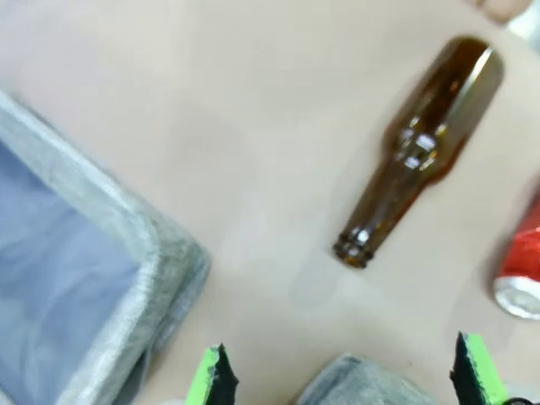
To grasp the brown bottle, what opening width is needed? Answer in a sentence. It may not be in the frame, in which case answer "missing". The physical width of the brown bottle comes out to 0.045 m.
Compute the depth of the CAN basket at (320,401) in camera coordinates. Answer in a sentence. It may not be in the frame, in which case answer "missing". Relative to the camera, the CAN basket at (320,401) sits at a depth of 0.247 m.
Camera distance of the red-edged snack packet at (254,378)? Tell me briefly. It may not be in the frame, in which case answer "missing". missing
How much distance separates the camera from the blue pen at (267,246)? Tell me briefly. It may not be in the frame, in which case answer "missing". missing
